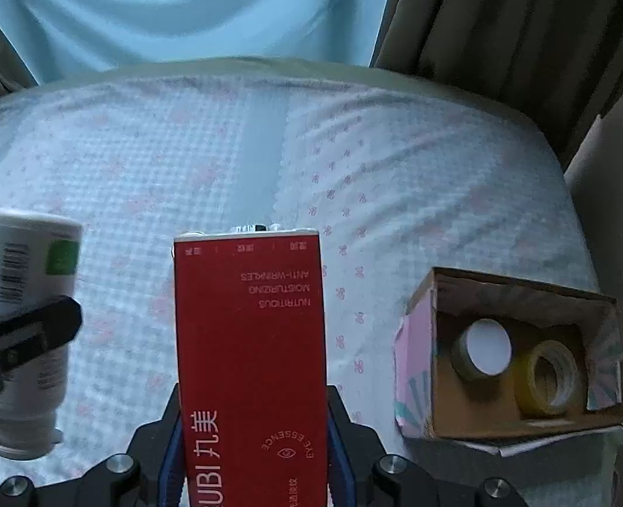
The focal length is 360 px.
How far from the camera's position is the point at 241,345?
87 mm

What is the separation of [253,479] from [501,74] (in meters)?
0.839

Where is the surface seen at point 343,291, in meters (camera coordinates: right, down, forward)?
(0.036, 0.042, 0.403)

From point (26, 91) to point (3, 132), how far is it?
5.91 inches

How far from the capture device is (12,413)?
10.3 centimetres

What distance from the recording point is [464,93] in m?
0.636

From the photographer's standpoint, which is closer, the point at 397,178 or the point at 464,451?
the point at 464,451

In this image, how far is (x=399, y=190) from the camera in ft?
1.576

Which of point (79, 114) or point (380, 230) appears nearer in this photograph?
point (380, 230)

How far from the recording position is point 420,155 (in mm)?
518

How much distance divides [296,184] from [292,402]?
407 mm

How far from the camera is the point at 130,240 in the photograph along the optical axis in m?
0.415

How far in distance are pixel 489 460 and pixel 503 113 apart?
61.8 cm

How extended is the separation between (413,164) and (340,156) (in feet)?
0.350

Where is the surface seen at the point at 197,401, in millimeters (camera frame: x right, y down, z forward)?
(-29, 38, 84)

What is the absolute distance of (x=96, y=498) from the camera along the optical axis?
0.051 metres

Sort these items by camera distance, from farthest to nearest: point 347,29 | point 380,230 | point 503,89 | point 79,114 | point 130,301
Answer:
point 347,29
point 503,89
point 79,114
point 380,230
point 130,301

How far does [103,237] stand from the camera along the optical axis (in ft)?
1.361

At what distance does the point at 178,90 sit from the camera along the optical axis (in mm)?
566

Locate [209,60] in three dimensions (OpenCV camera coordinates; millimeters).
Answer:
(-180, -383, 618)

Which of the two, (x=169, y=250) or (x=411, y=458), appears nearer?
(x=411, y=458)

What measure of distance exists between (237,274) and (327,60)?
35.32 inches

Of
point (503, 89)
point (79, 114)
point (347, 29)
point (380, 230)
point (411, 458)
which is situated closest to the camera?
point (411, 458)
